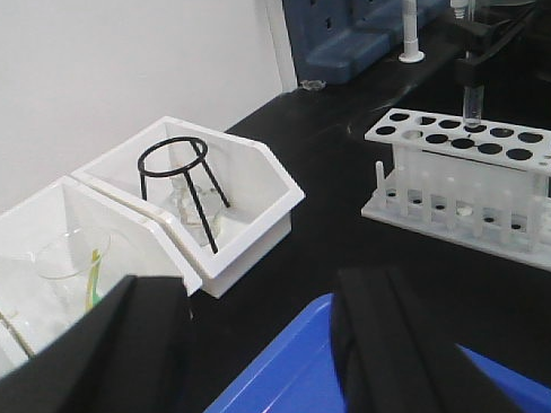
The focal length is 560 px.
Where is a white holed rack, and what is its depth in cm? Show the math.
Pixel: (470, 187)
Edge pixels: (464, 245), (486, 121)
Span in pixels = √((486 - 464)² + (245 - 121)²) = 126 px
True span ≈ 13.7 cm
Distance = focal length · true span / span in pixels = 560 · 13.7 / 126 = 60.9 cm
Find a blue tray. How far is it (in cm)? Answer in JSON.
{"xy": [281, 411], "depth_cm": 47.4}
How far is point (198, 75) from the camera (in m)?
0.866
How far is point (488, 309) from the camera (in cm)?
52.7
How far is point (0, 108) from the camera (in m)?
0.661
